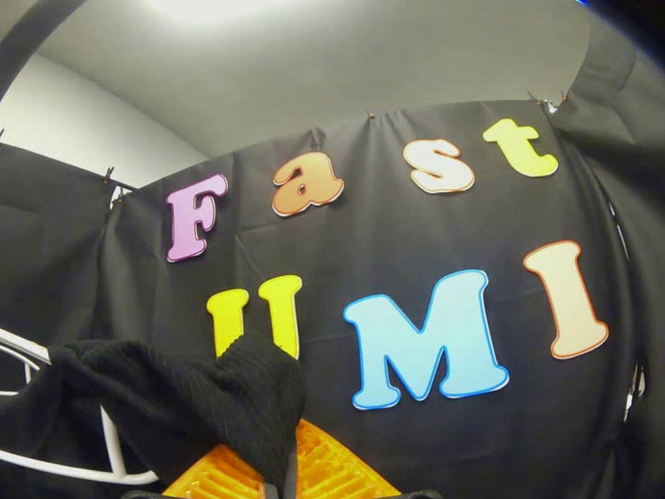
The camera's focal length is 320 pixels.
The scene depth at the surface at (233, 283) is 854 mm.
The surface at (45, 180) lies at roughly 968 mm from the camera.
The distance separating the surface at (233, 283) and the surface at (308, 458) is roughly 818 mm.
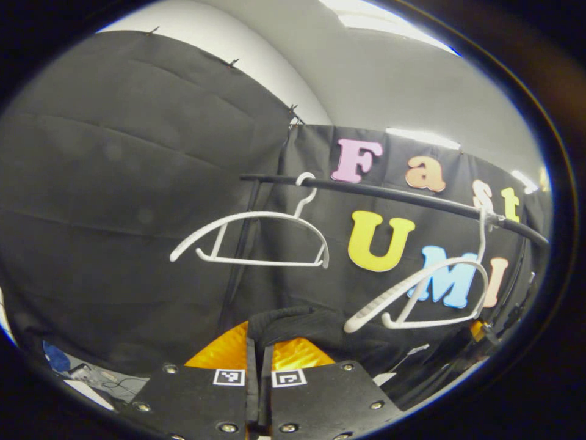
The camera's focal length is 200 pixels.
The scene depth at the surface at (126, 230) is 518 mm.
The black rail @ (417, 198) lies at roughly 255 mm from the camera.
The distance separating the black rail @ (417, 198) and the surface at (240, 290) is roughly 1071 mm.
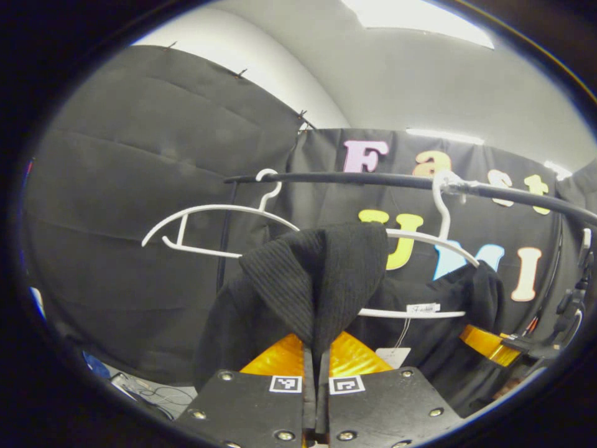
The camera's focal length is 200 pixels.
The scene depth at the black knit garment @ (315, 280) is 129 mm.
The black rail @ (390, 181) lies at roughly 240 mm from the camera.
The distance separating the black rail @ (390, 181) and the black knit garment @ (315, 280) is roughly 190 mm.
